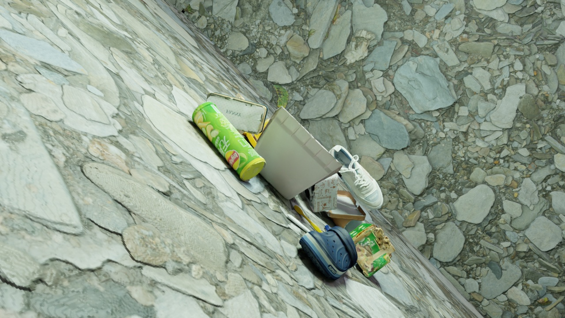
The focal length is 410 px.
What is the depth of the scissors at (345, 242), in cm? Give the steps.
Edges: (327, 224), (353, 266)
Physical span across the line of sight ≈ 14.1 cm
Span in the image = sqrt((353 - 327)^2 + (266 - 224)^2) = 49 px
Distance = focal length * physical span / span in the image = 410 * 14.1 / 49 = 118.0 cm
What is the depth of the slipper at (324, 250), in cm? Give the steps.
Edges: (308, 232), (340, 276)
Physical span across the line of sight ≈ 12.6 cm
Span in the image = sqrt((340 - 308)^2 + (276 - 232)^2) = 54 px
Distance = focal length * physical span / span in the image = 410 * 12.6 / 54 = 95.7 cm
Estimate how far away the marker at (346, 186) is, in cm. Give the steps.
Edges: (336, 173), (355, 197)
Physical span across the line of sight ≈ 10.3 cm
Span in the image = sqrt((355 - 336)^2 + (197 - 173)^2) = 31 px
Distance = focal length * physical span / span in the image = 410 * 10.3 / 31 = 136.2 cm
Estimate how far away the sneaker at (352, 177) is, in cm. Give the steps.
Edges: (334, 146), (379, 208)
Physical span across the line of sight ≈ 24.4 cm
Span in the image = sqrt((379 - 334)^2 + (208 - 146)^2) = 77 px
Distance = focal length * physical span / span in the image = 410 * 24.4 / 77 = 129.9 cm
